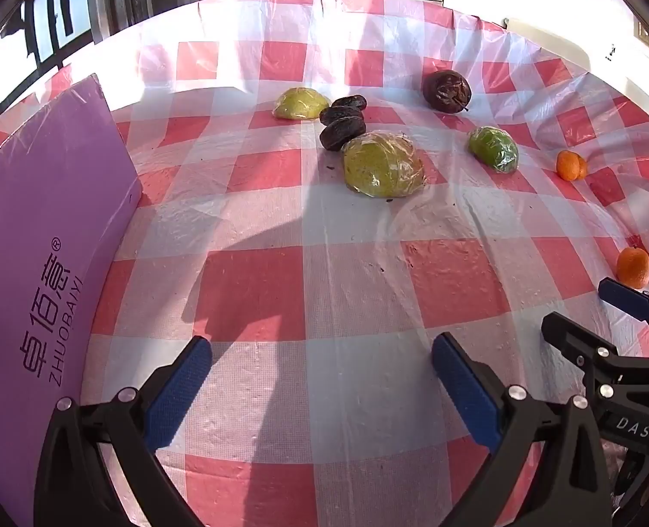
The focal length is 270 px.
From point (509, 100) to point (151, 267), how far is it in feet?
1.588

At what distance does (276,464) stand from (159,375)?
0.189 feet

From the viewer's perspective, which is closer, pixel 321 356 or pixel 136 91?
pixel 321 356

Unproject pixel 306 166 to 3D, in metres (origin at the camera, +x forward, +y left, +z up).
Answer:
(0.198, 0.014, 0.076)

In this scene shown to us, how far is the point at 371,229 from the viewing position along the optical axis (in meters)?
0.157

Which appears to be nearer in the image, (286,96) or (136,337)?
(136,337)

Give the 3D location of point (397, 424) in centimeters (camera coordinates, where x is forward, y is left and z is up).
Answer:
(9.3, -3.1, -6.7)

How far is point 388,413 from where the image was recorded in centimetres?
9.7

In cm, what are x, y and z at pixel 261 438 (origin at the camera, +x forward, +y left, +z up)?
(9.0, 2.6, -7.2)

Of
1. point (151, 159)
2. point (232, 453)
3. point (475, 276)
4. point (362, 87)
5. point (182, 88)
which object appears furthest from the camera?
point (362, 87)

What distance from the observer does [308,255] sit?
14.6cm

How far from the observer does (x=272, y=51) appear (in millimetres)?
246

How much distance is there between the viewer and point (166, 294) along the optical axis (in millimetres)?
130

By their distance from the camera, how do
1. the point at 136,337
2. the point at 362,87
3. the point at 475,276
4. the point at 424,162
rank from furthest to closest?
the point at 362,87 > the point at 424,162 > the point at 475,276 > the point at 136,337

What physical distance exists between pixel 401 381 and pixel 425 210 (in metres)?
0.114

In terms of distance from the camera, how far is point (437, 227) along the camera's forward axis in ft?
0.524

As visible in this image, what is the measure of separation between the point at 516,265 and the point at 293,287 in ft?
0.466

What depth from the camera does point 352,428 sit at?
93 mm

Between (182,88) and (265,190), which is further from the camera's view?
(182,88)

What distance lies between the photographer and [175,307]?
0.412 feet

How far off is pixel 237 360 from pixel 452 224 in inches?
5.95

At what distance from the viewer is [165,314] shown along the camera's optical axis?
123 millimetres

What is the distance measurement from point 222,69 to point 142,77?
0.113 metres
